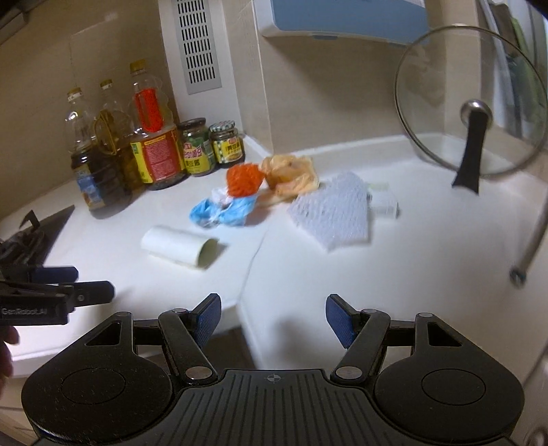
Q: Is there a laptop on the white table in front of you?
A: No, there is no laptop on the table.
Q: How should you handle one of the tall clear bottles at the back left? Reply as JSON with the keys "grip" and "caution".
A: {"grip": "close gently around the body and keep it upright", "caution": "avoid knocking the bottles and jars beside it"}
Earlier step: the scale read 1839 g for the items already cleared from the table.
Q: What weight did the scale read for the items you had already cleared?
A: 1839 g
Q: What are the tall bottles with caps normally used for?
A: Holding liquids
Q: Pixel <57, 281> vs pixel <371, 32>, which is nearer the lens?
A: Pixel <57, 281> is in front.
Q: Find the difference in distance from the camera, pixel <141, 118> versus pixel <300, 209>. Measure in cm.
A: Around 8.7 cm deeper.
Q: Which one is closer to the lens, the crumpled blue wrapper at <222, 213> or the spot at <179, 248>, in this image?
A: Going with the spot at <179, 248>.
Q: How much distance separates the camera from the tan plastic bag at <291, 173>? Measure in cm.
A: 36.0 cm from the camera.
